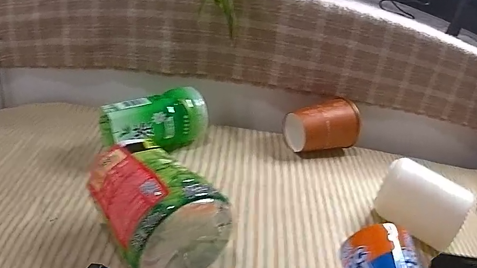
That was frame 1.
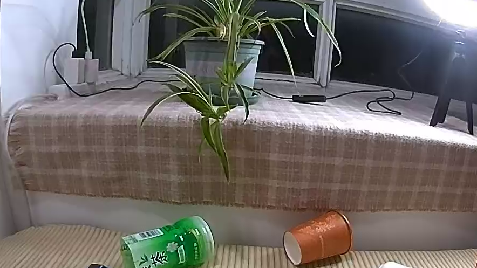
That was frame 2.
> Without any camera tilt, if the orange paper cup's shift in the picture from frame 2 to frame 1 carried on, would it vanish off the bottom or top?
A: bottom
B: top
B: top
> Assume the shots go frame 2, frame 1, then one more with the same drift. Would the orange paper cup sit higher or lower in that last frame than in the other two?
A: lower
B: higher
B: higher
